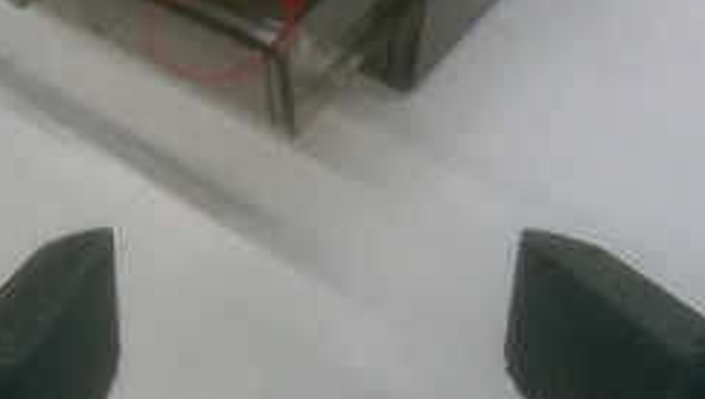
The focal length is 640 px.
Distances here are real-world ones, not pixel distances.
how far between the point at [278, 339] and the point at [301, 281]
20 millimetres.
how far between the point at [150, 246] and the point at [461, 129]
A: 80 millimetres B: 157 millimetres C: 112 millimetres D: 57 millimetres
C
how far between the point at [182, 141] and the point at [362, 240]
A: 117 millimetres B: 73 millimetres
B
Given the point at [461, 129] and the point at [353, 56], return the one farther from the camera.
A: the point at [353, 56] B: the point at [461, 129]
B
